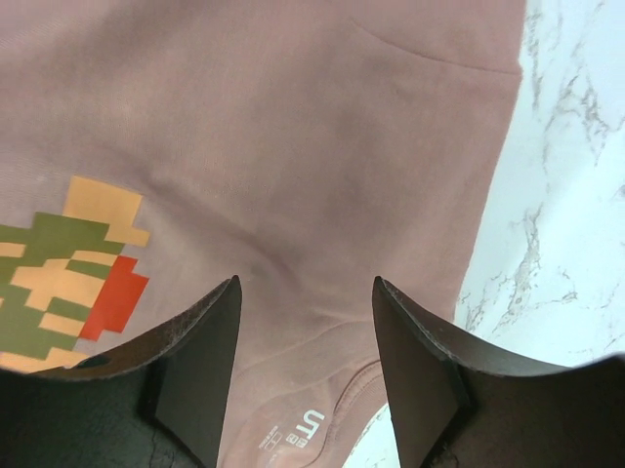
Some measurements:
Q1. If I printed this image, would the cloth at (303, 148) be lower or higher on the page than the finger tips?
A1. Higher.

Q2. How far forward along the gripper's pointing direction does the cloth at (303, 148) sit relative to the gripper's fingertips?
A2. 4.7 cm forward.

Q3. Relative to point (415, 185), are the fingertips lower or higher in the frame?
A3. Lower.

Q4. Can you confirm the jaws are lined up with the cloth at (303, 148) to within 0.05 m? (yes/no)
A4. yes

